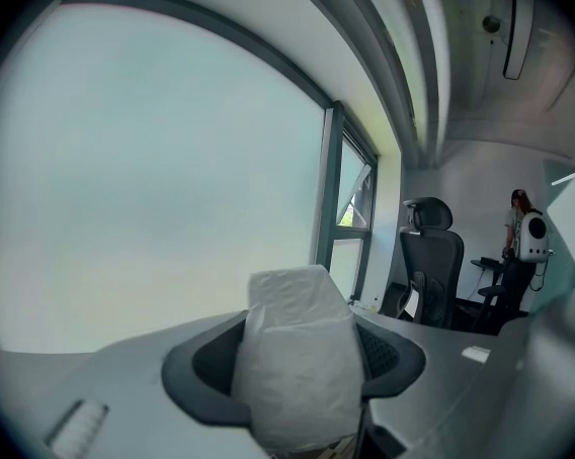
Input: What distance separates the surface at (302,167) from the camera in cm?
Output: 81.4
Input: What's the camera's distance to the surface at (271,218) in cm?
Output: 71.0
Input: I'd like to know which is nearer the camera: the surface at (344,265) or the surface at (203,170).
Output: surface at (203,170)
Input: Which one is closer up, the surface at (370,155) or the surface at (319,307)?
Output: surface at (319,307)
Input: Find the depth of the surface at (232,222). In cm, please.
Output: 57.5
